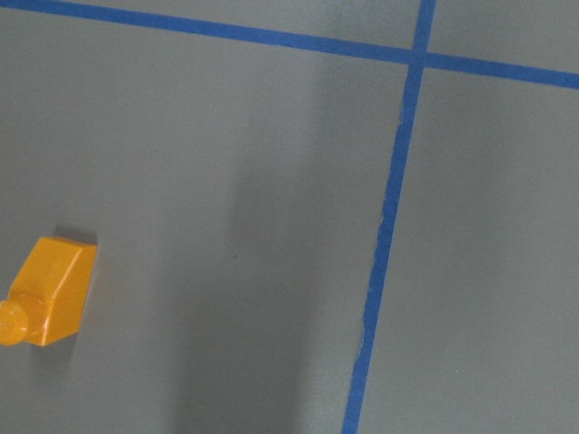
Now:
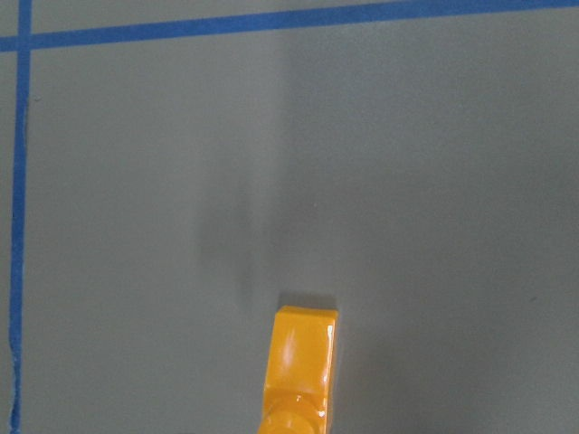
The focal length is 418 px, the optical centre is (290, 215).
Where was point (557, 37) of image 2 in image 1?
[288, 69]
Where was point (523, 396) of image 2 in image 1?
[218, 328]
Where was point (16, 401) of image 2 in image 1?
out of view
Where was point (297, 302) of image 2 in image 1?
[69, 235]
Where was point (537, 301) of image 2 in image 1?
[239, 260]
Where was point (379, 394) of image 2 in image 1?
[117, 314]
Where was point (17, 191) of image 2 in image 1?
out of view
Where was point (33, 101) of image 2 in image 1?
out of view
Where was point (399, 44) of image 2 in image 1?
[178, 51]
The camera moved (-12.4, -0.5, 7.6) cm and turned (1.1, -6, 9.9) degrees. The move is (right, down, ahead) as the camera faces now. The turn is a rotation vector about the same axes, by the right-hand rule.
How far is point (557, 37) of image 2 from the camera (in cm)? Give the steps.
Match in image 1: (288, 69)
Lens distortion: small
With the camera's turn undone = (288, 69) rotated by (-1.1, 6, -9.9) degrees = (307, 76)
Parallax in x = 307 - 557 = -250 px
Pixels from centre = 307 - 290 = 17 px
Depth = (focal length * move right - pixels from centre * move ahead) / parallax = (418 * (-12.4) - 17 * 7.6) / (-250) = (-5183.2 - 129.2) / (-250) = -5312.4 / (-250) = 21.2 cm
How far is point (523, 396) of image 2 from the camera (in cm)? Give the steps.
Match in image 1: (218, 328)
Lens distortion: small
With the camera's turn undone = (218, 328) rotated by (-1.1, 6, -9.9) degrees = (283, 342)
Parallax in x = 283 - 523 = -240 px
Pixels from centre = 283 - 290 = -7 px
Depth = (focal length * move right - pixels from centre * move ahead) / parallax = (418 * (-12.4) - (-7) * 7.6) / (-240) = (-5183.2 - (-53.2)) / (-240) = -5130 / (-240) = 21.4 cm
